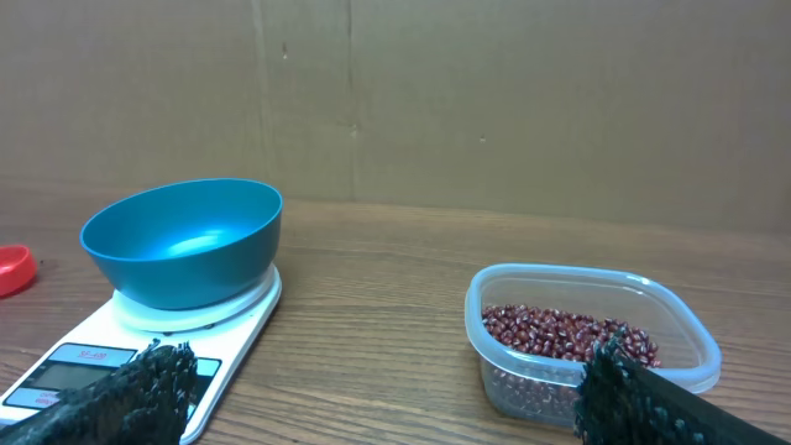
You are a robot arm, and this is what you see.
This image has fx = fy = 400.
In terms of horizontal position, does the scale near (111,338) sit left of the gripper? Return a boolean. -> True
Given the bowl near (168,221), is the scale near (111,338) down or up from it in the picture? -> Down
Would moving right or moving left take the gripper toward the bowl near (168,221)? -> Left
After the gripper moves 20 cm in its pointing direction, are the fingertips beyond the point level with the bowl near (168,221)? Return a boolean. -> False
